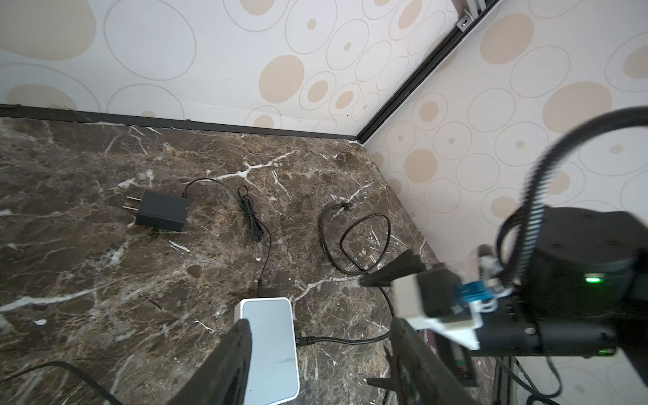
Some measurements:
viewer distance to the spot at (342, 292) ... 40.3 cm
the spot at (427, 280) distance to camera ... 16.8 cm
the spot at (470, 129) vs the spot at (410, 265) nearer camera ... the spot at (410, 265)
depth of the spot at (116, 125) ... 31.7 cm
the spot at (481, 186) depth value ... 64.9 cm
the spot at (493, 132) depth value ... 61.6 cm
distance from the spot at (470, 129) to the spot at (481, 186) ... 15.5 cm
